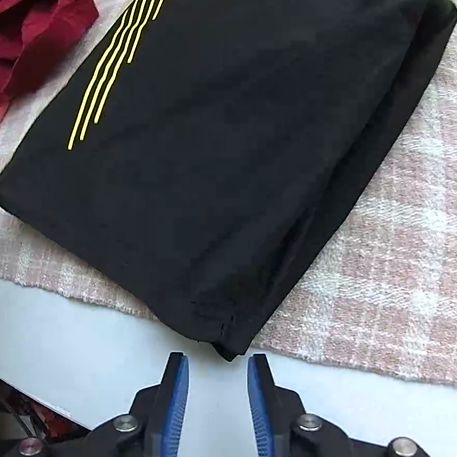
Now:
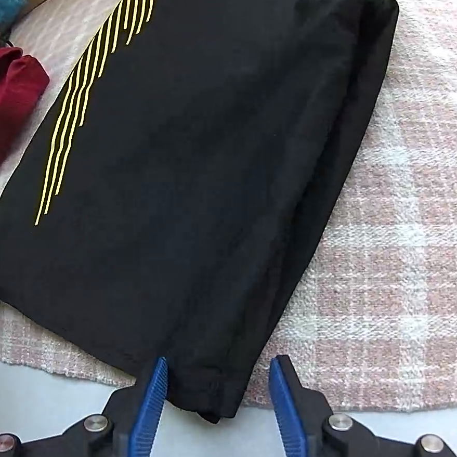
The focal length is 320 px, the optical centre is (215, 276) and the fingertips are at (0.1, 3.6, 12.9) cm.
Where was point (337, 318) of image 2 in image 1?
[358, 280]
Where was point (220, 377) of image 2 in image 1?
[235, 318]
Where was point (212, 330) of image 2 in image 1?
[232, 275]
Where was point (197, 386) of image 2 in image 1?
[211, 321]
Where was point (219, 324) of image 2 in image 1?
[240, 270]
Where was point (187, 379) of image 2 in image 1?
[203, 314]
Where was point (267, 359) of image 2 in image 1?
[288, 308]
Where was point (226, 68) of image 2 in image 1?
[286, 34]
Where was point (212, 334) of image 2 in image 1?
[231, 278]
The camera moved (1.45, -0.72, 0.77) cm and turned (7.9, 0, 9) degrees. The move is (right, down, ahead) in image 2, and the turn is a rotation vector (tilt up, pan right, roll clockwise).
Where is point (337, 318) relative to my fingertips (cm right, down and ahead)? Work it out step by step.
Match in image 1: (358, 280)
Lens distortion: too large to triangulate
Depth ≈ 12.3 cm
Right of the camera ≈ 5.0 cm
Down from the camera ≈ 1.7 cm
Offset = (right, down, depth) − fingertips = (5.0, 1.7, 12.3) − (0.1, 3.6, 12.9) = (4.9, -1.9, -0.6) cm
Would closing now pinch that exact spot? no
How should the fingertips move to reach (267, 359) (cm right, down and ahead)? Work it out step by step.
Match in image 1: (288, 308)
Lens distortion: small
With the camera's turn undone = (288, 308) rotated by (-7.9, 0, -9) degrees = (297, 341)
Shift in x = 297 − 267 = 30 px
Pixels from centre = 297 − 215 = 82 px
Depth = (focal length × move right − pixels from centre × move ahead) ÷ shift = (320 × 1.45 − 82 × 0.77) ÷ 30 = (464 − 63.14) ÷ 30 = 400.86 ÷ 30 = 13.4 cm
Right of the camera = (x − centre x) × depth ÷ focal length = (267 − 215) × 13.4 ÷ 320 = 2.2 cm
Down from the camera = (y − centre y) × depth ÷ focal length = (359 − 276) × 13.4 ÷ 320 = 3.5 cm
Offset = (right, down, depth) − fingertips = (2.2, 3.5, 13.4) − (0.1, 3.6, 12.9) = (2.1, -0.1, 0.5) cm
Would closing now pinch that exact spot? maybe
